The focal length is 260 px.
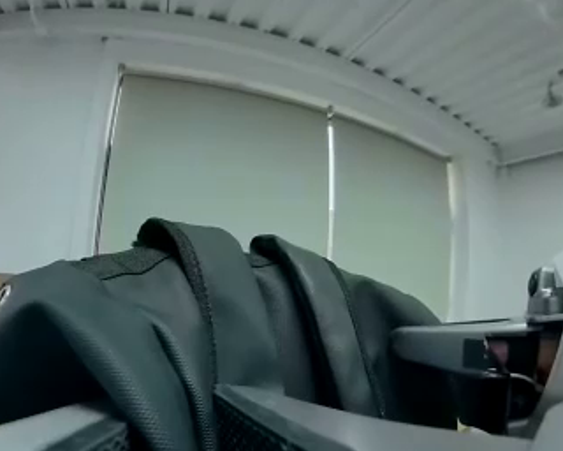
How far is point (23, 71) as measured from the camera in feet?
3.75

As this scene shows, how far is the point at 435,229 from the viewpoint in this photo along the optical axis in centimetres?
283.5

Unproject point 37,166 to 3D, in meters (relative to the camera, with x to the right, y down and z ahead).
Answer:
(-1.421, -0.421, 1.152)

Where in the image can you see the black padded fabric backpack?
(138,321)

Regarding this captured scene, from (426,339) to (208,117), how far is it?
202.6cm

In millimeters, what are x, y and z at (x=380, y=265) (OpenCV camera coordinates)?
(887, 332, 2419)

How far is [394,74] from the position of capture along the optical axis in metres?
2.37

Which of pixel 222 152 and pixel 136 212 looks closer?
pixel 136 212

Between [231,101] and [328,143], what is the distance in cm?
87.1

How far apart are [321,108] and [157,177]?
1.50 metres

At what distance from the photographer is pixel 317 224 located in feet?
7.13

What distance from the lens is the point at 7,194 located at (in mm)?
1040

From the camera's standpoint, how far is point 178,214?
1.70 metres

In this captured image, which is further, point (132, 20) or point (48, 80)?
point (132, 20)

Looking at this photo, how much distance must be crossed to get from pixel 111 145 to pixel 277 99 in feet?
4.44

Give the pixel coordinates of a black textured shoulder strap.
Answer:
(162, 418)

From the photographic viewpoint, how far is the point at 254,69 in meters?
1.95

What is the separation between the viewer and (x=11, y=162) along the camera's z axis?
1.07m

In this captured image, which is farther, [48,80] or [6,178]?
[48,80]
